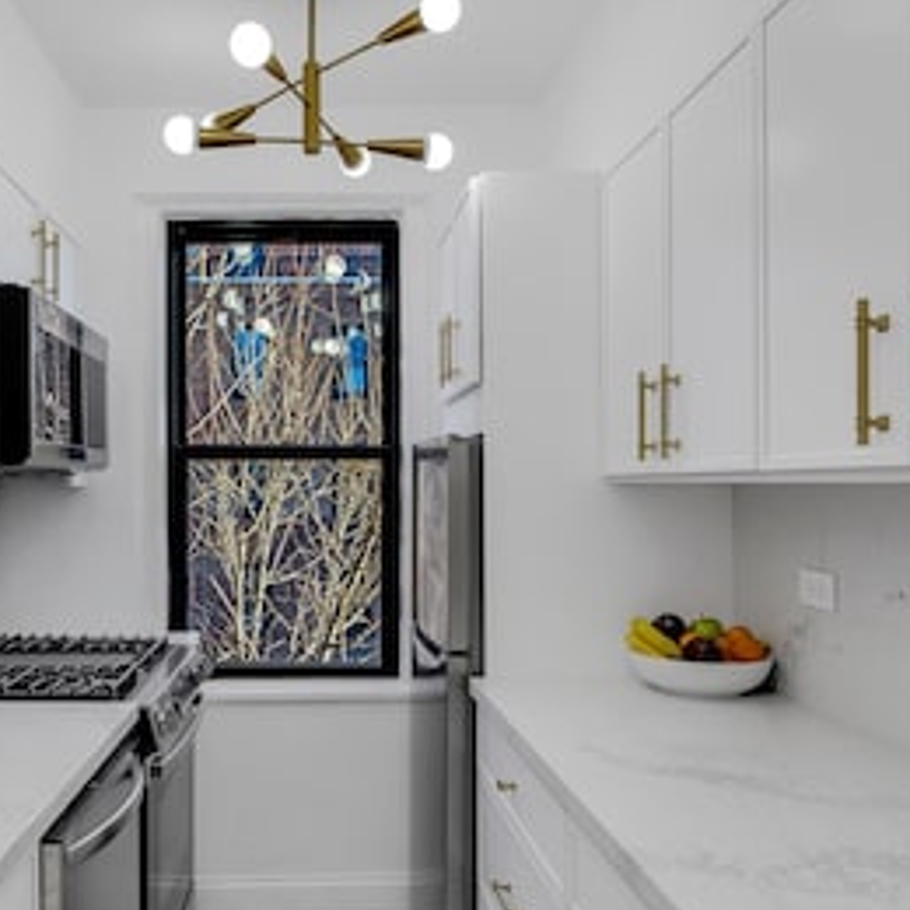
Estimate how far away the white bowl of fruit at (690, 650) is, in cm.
250.0
